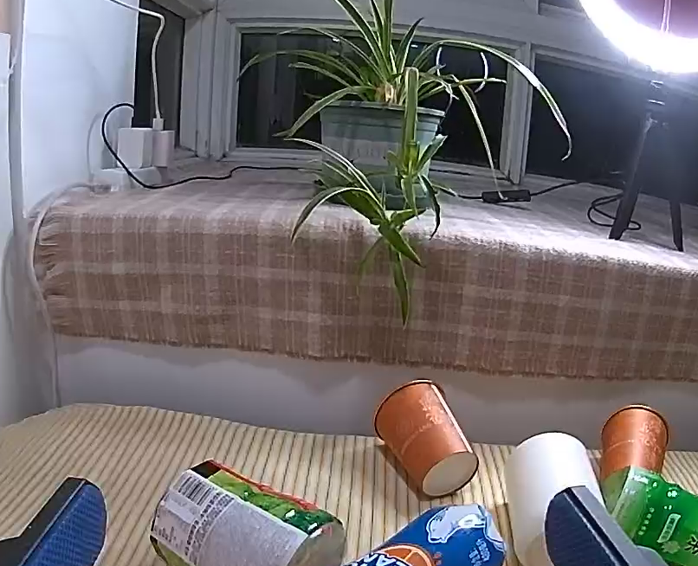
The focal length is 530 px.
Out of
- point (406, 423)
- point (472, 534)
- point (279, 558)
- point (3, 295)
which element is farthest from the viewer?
point (3, 295)

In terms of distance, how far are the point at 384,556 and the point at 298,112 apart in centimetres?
112.2

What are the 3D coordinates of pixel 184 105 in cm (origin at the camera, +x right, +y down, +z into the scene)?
(-35.9, -40.4, 110.9)

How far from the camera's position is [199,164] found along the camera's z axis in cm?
99.0

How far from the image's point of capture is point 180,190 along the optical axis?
24.58 inches

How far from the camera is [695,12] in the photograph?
47.9 centimetres

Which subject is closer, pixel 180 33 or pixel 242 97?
pixel 180 33

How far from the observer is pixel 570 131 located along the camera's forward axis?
3.872ft

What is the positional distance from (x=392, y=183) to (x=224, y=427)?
27.3 centimetres

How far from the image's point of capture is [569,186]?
1183mm

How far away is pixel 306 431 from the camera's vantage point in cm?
53.6

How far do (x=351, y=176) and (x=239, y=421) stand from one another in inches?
11.04

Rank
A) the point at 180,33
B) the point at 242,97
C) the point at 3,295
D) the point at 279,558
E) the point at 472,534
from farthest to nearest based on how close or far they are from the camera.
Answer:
1. the point at 242,97
2. the point at 180,33
3. the point at 3,295
4. the point at 472,534
5. the point at 279,558

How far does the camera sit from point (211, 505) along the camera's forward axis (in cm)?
27.7

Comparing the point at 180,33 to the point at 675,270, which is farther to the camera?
the point at 180,33

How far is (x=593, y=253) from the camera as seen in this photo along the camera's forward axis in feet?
1.58

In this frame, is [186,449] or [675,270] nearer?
[186,449]

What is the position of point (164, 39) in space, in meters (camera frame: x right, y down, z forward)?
(-0.371, -0.512, 0.976)

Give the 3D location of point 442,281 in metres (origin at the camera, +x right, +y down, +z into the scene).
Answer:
(0.087, -0.002, 0.490)

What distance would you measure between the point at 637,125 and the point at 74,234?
4.159 ft

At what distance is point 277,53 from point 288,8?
0.375 ft

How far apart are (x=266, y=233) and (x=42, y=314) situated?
26.2 cm

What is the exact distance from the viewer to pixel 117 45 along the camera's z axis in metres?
0.65
